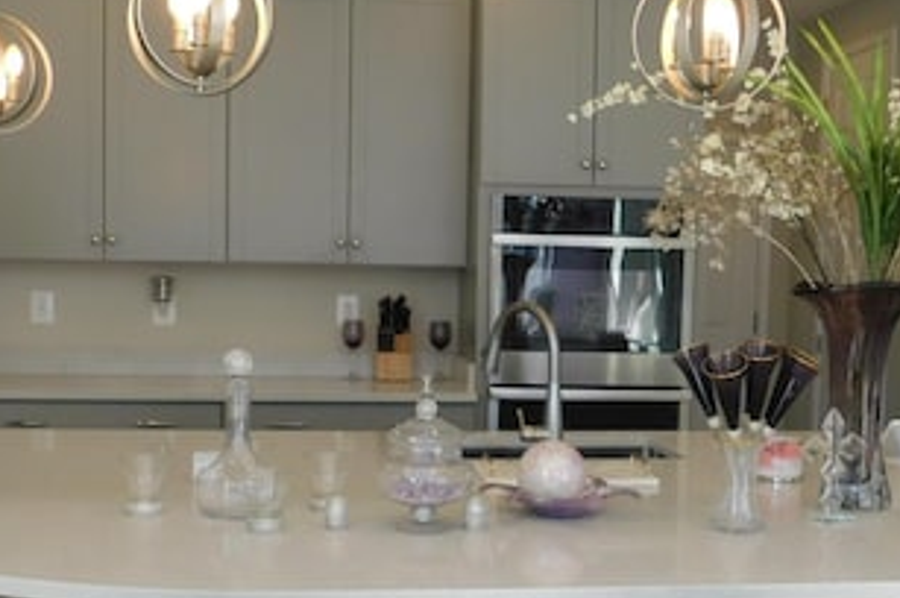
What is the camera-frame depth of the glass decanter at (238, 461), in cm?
221.7
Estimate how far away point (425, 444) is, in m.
2.174
